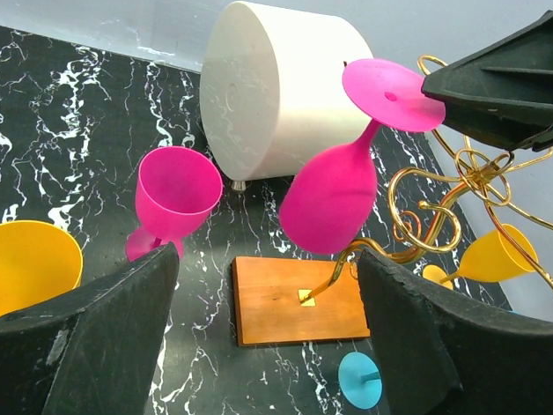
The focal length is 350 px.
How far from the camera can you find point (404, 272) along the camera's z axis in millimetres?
111

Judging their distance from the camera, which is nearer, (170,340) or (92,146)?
(170,340)

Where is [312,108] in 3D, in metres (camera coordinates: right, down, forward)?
(0.043, -0.120, 0.423)

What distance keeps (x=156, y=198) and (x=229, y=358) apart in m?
0.218

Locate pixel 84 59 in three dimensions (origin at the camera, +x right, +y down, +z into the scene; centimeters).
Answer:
(-33.0, -25.4, 58.1)

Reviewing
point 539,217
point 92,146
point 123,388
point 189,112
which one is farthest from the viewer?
point 539,217

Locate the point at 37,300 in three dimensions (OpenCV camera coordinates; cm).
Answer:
(-22.8, 8.9, 31.9)

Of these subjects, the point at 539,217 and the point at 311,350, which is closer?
the point at 311,350

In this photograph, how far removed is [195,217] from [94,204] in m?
0.210

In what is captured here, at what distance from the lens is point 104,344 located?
8.5 centimetres

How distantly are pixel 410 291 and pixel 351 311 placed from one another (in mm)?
456

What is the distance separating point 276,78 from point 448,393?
14.70 inches

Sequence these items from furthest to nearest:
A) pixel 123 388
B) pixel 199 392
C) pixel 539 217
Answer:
pixel 539 217
pixel 199 392
pixel 123 388

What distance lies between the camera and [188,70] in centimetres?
68.1

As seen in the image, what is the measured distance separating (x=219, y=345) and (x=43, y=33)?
0.587 metres

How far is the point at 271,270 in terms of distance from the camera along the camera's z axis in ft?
1.638

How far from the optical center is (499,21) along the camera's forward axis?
764 millimetres

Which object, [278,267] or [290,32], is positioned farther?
[278,267]

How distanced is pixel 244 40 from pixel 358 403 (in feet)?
1.667

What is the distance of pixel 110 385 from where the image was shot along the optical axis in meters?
0.088

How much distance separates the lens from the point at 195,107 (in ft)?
2.085

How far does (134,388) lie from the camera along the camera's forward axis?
10.4cm

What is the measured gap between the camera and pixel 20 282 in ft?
0.996
